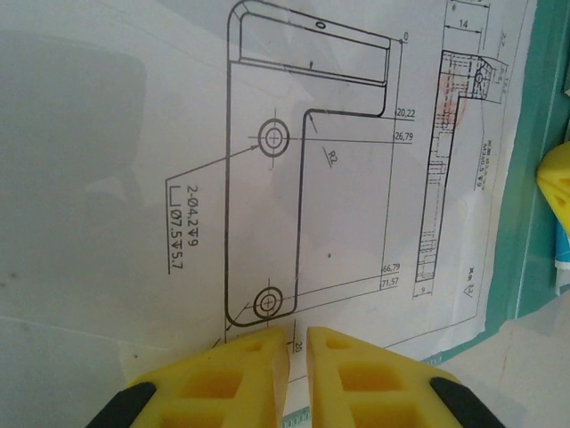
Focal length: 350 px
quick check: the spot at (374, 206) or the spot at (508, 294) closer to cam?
spot at (374, 206)

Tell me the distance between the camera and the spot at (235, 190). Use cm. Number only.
8.0

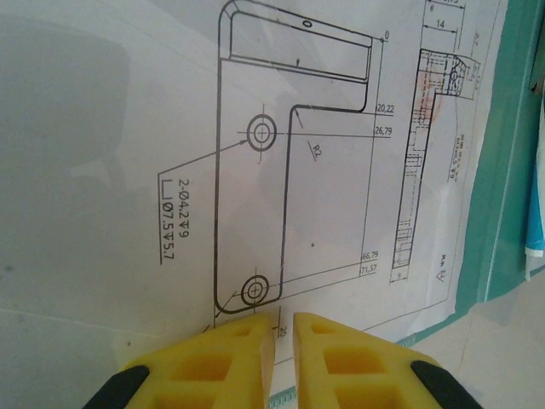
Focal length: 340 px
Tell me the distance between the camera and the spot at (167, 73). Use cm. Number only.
6.9

